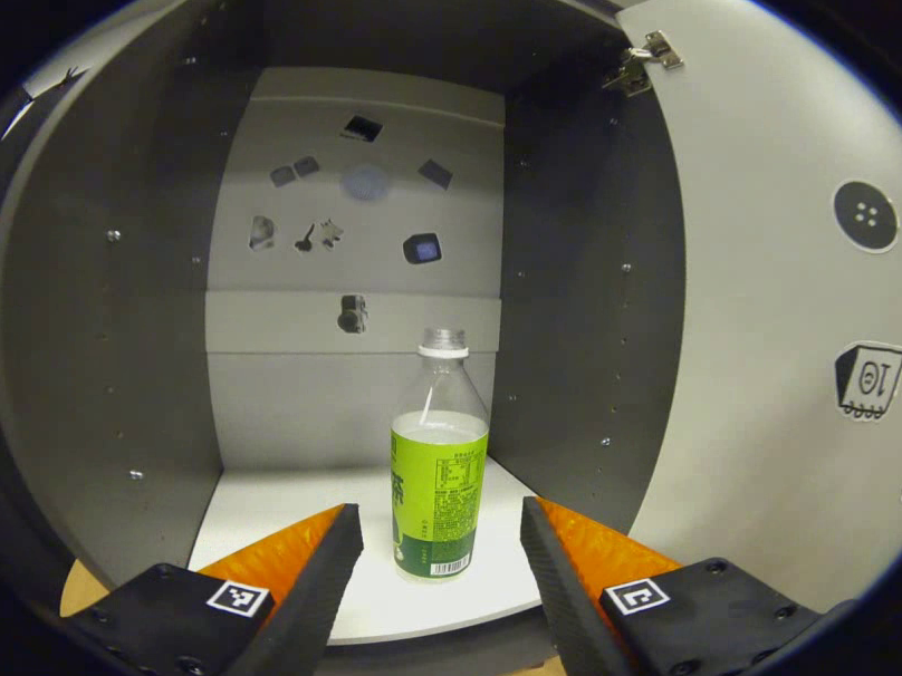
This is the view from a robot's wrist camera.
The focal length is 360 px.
<question>Depth reading at the bottle?</question>
<answer>8.0 inches</answer>
<question>How wide is the bottle, for grasping purposes?</question>
<answer>2.2 inches</answer>
